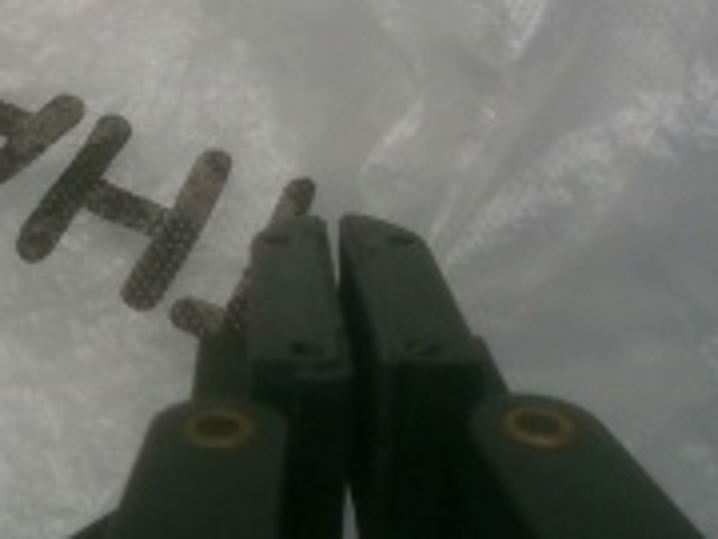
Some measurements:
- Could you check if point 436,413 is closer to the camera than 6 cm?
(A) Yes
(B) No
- B
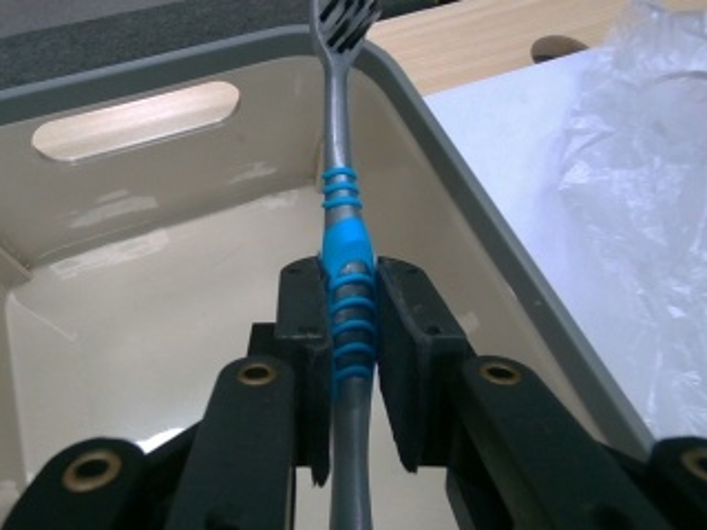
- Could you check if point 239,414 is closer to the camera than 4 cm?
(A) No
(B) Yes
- A
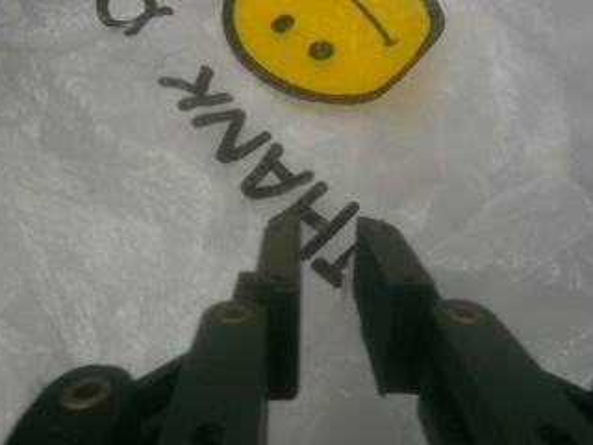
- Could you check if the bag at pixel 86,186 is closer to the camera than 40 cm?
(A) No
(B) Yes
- B
